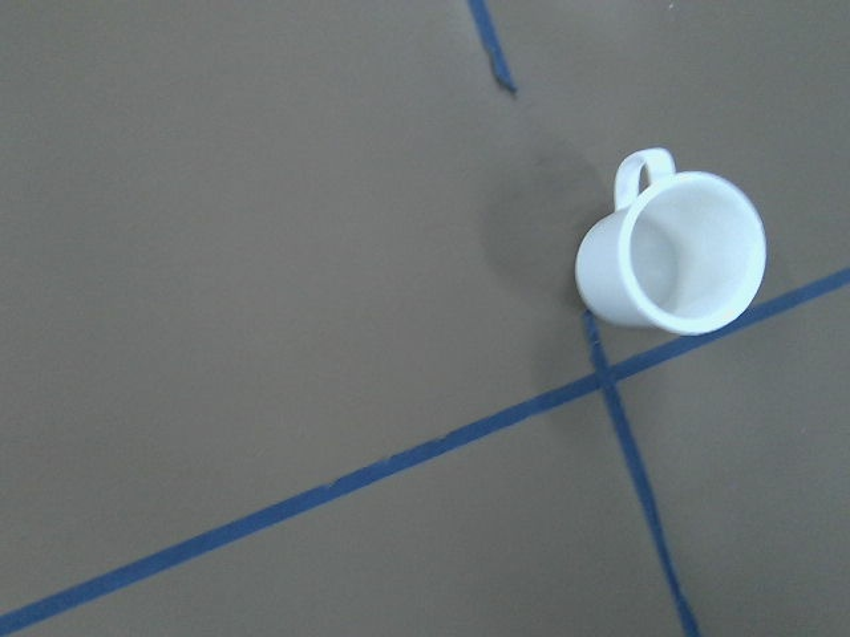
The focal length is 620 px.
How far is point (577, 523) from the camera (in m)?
0.35
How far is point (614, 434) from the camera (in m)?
0.35
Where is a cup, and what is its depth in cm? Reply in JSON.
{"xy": [674, 259], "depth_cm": 35.3}
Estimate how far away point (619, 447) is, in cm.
35.3
